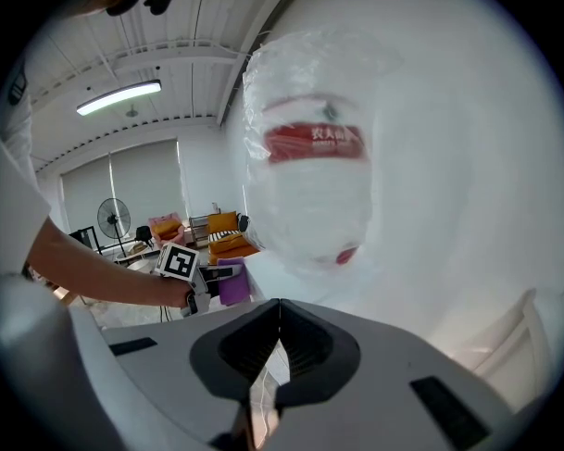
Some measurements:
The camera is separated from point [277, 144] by 196 mm.
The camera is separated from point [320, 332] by 62 mm.
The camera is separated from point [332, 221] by 222 mm.
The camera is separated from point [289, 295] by 239 mm.
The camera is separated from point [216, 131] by 2639 mm.
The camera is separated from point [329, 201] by 208 mm.
